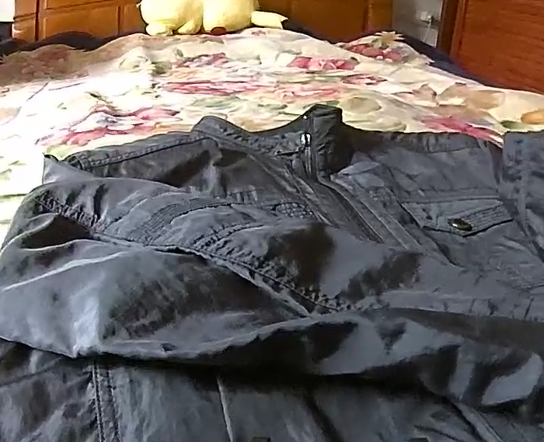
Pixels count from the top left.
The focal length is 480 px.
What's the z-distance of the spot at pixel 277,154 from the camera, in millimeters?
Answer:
440 mm
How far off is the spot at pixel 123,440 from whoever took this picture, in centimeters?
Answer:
15.5 cm
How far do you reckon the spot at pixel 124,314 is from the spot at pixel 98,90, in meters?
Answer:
0.794 m
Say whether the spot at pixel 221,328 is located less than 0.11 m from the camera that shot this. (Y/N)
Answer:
N
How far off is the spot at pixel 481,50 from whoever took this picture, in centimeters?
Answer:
136.9 cm
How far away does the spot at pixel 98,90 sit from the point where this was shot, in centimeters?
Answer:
87.5 cm
